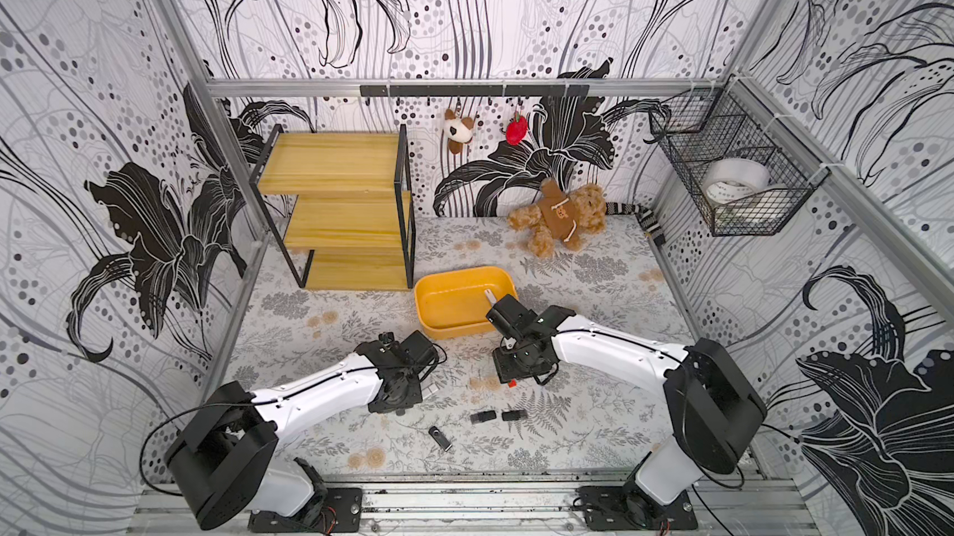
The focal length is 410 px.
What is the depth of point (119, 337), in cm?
72.2
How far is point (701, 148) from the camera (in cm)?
101.0
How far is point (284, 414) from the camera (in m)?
0.46
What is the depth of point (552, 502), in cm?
76.3
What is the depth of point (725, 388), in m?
0.49
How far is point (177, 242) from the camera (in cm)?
86.5
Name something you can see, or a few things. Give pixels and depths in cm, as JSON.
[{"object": "black silver swivel usb drive", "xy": [443, 442], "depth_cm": 82.5}, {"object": "black usb drive clear cap", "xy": [478, 417], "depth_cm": 86.0}, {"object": "black hanging rail", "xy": [571, 91], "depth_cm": 92.7}, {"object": "hanging brown white plush", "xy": [458, 131], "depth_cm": 96.2}, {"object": "wooden shelf with black frame", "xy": [353, 191], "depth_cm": 80.7}, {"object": "striped black white object", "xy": [646, 218], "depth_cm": 123.1}]
